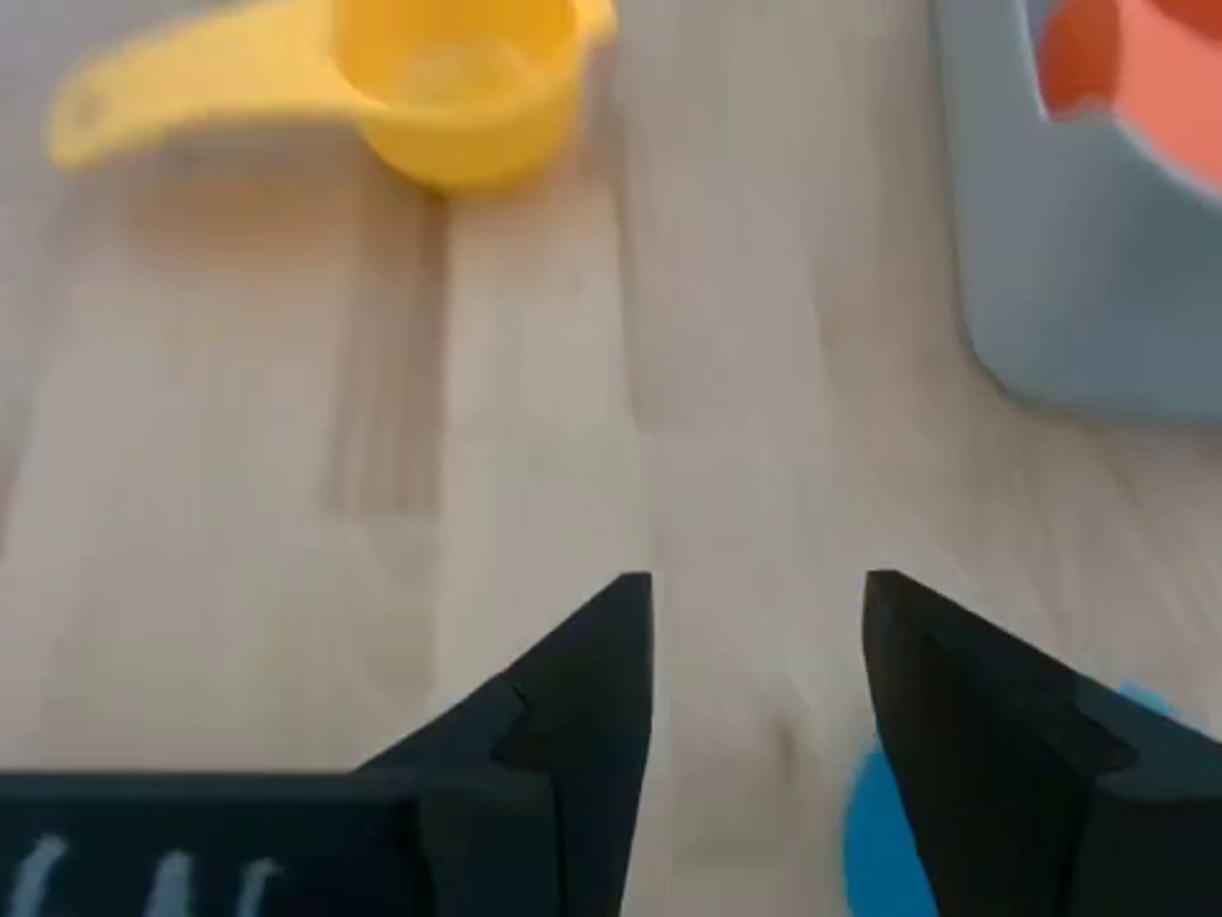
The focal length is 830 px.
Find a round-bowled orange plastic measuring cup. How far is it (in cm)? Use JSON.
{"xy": [449, 75], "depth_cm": 23.2}
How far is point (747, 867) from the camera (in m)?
0.16
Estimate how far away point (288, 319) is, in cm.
20.2
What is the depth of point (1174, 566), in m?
0.19
